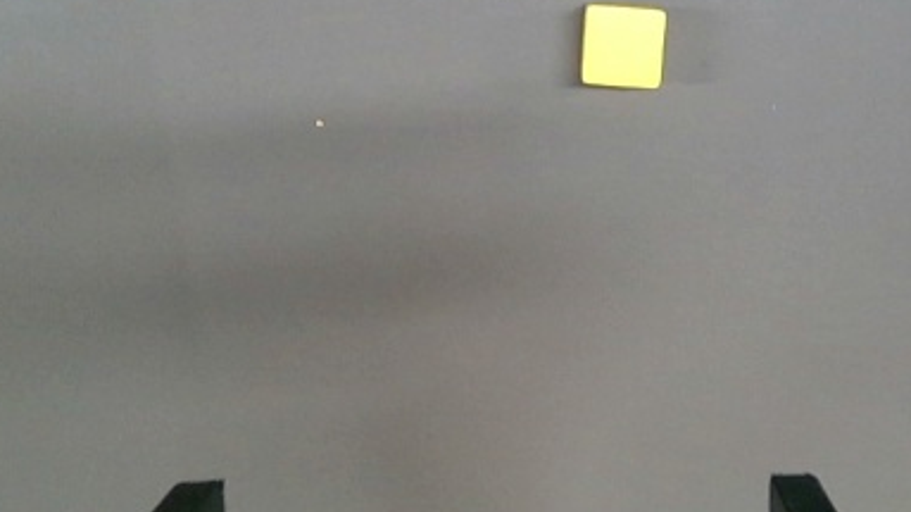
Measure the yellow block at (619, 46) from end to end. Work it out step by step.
True size ≈ 5.0 cm
Endpoints: (582, 44), (663, 49)
Apparent size = √((663 - 582)² + (49 - 44)²) = 81 px
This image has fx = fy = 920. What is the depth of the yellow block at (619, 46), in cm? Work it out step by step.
Distance = focal length × true size / apparent size = 920 × 5.0 / 81 = 56.8 cm
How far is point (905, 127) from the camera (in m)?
0.630
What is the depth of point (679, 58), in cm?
62.3
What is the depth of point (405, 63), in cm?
62.5
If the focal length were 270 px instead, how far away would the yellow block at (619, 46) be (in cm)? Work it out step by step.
Distance = focal length × true size / apparent size = 270 × 5.0 / 81 = 16.7 cm
